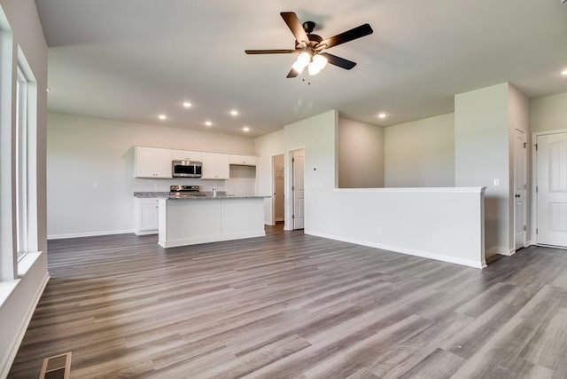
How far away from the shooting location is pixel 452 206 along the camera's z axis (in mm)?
3975

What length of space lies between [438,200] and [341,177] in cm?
262

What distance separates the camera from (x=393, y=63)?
141 inches

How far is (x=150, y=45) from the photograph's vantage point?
10.3ft

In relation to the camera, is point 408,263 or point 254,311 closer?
point 254,311

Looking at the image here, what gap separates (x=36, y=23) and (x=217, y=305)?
121 inches

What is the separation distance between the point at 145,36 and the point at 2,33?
1.41 meters

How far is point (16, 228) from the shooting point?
6.21 feet

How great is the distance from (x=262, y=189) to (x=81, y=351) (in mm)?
6649

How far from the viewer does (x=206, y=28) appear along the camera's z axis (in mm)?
2807

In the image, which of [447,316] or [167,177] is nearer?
[447,316]

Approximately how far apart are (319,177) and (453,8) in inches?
156

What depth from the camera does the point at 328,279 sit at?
3156 millimetres

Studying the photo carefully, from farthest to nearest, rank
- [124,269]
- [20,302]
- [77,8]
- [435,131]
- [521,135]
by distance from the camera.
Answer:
[435,131] → [521,135] → [124,269] → [77,8] → [20,302]

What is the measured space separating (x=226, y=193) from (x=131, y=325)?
6000 millimetres

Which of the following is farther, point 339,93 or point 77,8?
point 339,93

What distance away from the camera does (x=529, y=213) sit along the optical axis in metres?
4.98

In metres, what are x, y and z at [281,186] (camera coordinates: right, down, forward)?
(-0.07, -0.08, 8.49)

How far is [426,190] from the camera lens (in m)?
4.28

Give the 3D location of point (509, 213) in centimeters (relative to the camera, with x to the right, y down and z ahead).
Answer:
(354, 37, 428)

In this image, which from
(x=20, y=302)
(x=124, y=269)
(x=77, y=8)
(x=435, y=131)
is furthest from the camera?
(x=435, y=131)

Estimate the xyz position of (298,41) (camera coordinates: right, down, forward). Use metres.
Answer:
(0.14, -1.43, 2.65)

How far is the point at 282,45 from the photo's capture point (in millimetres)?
3123
